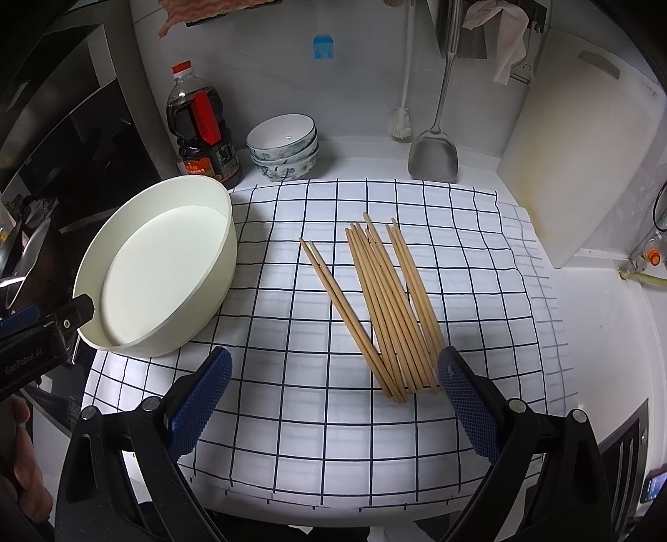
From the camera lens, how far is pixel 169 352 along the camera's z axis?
0.271 metres

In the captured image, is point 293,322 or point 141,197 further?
point 141,197

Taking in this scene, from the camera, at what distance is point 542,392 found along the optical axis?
0.749ft

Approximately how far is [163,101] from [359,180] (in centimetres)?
42.7

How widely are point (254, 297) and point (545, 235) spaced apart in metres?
0.489

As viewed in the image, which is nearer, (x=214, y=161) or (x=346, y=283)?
(x=346, y=283)

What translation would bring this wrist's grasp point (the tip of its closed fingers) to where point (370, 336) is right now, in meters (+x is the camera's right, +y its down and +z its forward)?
(0.039, 0.023, 0.156)

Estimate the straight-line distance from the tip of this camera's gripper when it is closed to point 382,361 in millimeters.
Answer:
156

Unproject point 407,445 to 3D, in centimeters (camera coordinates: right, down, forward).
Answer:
(7.4, 16.4, 21.8)

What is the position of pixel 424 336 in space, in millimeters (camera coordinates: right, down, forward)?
(104, 60, 280)

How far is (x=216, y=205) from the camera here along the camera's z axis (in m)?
0.354

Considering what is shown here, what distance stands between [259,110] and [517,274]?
52.0 cm

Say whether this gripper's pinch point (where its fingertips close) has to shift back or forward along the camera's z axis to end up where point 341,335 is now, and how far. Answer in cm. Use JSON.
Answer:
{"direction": "forward", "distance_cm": 15.7}

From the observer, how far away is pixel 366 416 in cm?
23.9

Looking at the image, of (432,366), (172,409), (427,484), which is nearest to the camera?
(172,409)

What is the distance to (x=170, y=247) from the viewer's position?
33.0 cm

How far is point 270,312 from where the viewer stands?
302 mm

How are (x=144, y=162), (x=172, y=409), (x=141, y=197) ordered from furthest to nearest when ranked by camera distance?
1. (x=144, y=162)
2. (x=141, y=197)
3. (x=172, y=409)

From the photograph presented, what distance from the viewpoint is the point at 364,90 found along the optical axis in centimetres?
35.5

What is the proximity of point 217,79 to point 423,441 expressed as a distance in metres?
0.615

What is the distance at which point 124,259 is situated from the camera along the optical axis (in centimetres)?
32.5

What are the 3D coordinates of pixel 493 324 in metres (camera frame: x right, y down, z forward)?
(0.205, 0.052, 0.284)

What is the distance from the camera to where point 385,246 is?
35.0 centimetres

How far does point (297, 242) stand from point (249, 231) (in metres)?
0.080

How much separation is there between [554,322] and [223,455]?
0.468m

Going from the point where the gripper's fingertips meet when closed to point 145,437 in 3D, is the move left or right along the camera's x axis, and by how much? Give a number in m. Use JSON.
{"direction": "left", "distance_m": 0.054}
